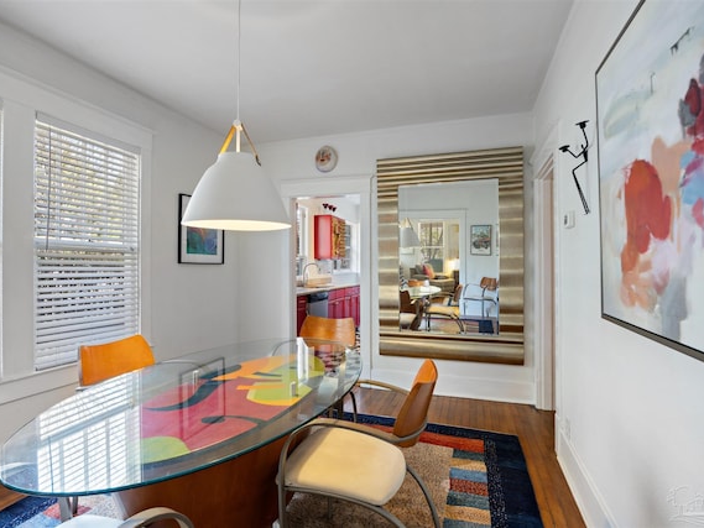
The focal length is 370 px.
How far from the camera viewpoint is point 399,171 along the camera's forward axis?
387 cm

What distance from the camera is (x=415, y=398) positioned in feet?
4.75

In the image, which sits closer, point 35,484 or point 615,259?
point 35,484

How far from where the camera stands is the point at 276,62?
101 inches

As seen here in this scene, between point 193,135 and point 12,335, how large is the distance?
2338 millimetres

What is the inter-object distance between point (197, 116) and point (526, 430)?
3999 millimetres

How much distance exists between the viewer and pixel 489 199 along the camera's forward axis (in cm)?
367

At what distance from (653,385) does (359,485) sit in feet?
3.46

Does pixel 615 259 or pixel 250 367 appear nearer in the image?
pixel 615 259

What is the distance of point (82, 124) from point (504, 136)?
11.7 feet

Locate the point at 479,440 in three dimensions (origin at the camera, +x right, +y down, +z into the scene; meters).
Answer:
(0.92, 1.28, 2.71)

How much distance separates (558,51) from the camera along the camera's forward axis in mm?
2435

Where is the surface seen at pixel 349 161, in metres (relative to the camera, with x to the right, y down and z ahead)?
(-0.03, -1.13, 4.08)

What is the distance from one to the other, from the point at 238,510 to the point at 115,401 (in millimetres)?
694

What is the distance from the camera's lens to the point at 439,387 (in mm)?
3760

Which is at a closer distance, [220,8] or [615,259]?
[615,259]

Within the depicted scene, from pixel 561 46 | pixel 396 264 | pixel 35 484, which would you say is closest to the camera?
pixel 35 484

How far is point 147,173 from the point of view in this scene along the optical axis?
314 centimetres

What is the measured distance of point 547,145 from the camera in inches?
109

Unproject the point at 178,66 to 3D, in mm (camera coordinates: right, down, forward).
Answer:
(-1239, -1414, 2607)

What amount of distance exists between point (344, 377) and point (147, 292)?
212cm

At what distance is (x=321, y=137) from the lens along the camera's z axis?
4.15 metres

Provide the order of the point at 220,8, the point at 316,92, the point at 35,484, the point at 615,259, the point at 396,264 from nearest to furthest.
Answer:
the point at 35,484 → the point at 615,259 → the point at 220,8 → the point at 316,92 → the point at 396,264
